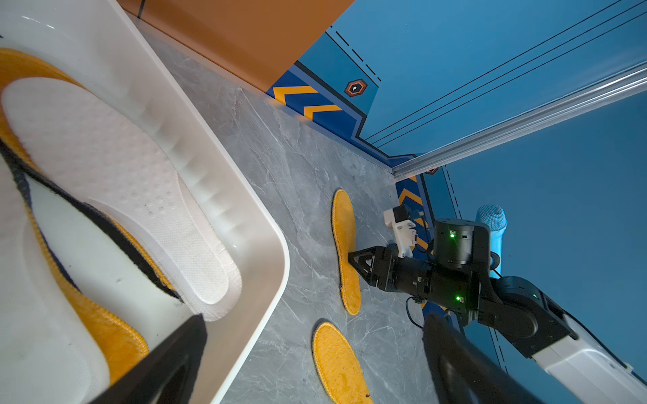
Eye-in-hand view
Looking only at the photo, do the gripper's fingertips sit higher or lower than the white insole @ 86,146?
Lower.
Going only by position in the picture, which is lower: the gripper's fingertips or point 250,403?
Point 250,403.
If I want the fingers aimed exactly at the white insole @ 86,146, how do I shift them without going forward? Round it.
Left 19 cm; up 4 cm.
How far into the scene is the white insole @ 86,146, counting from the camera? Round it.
19 cm.
